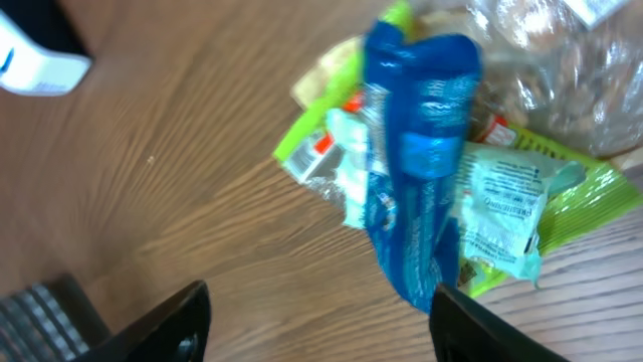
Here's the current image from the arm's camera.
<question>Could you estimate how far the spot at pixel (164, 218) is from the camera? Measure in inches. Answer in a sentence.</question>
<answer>The depth of the spot at pixel (164, 218) is 16.7 inches.</answer>
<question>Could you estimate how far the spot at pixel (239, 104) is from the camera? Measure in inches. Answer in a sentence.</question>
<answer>The depth of the spot at pixel (239, 104) is 11.8 inches.</answer>
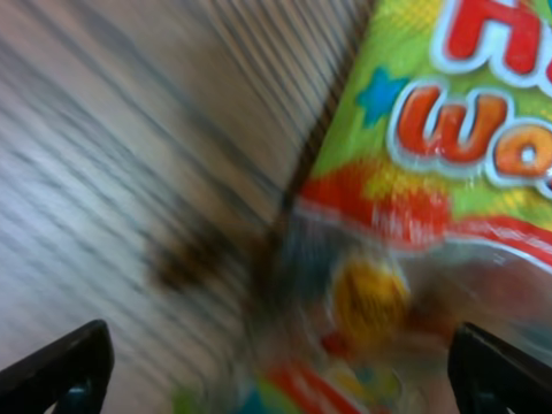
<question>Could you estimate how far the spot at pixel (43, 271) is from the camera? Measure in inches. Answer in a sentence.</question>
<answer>The depth of the spot at pixel (43, 271) is 4.4 inches.</answer>
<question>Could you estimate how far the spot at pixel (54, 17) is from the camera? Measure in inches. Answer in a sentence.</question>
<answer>The depth of the spot at pixel (54, 17) is 3.6 inches.</answer>
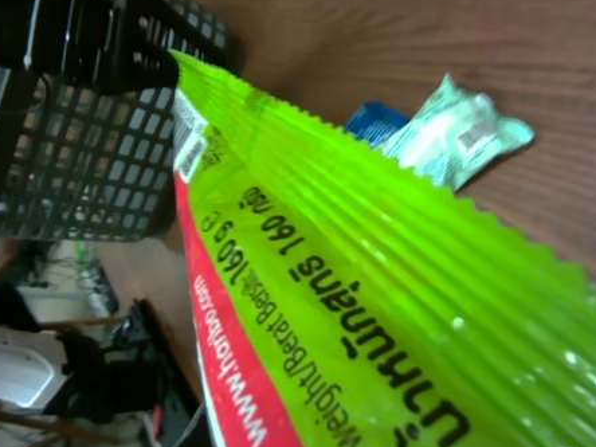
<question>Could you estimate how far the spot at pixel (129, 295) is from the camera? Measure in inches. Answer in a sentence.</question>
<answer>The depth of the spot at pixel (129, 295) is 27.7 inches.</answer>
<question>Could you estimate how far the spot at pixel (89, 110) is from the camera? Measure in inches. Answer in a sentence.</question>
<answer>The depth of the spot at pixel (89, 110) is 19.0 inches.</answer>
